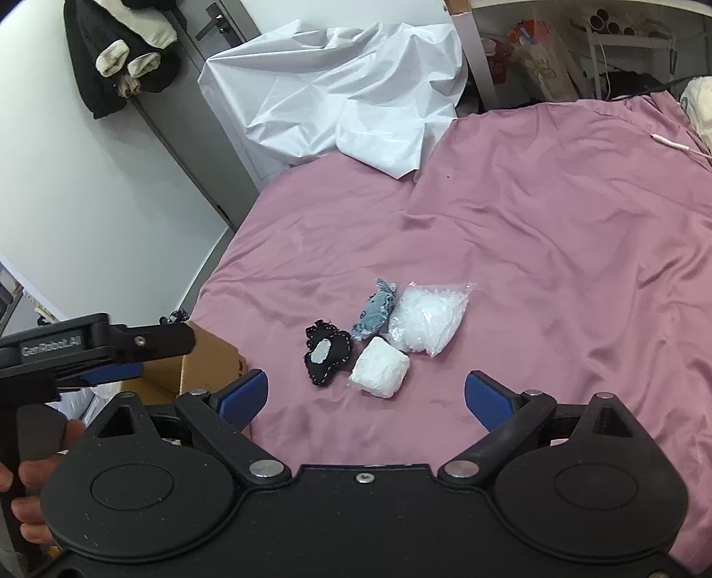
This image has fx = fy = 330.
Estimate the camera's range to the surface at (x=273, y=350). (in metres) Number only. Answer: 0.375
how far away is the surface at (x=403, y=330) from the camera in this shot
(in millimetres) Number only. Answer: 282
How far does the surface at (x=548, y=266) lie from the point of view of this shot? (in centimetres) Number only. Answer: 26.2
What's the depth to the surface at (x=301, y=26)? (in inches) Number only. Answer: 29.3
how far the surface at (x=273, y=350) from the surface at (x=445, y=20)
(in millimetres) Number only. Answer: 973
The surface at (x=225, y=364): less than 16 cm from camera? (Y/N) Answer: N
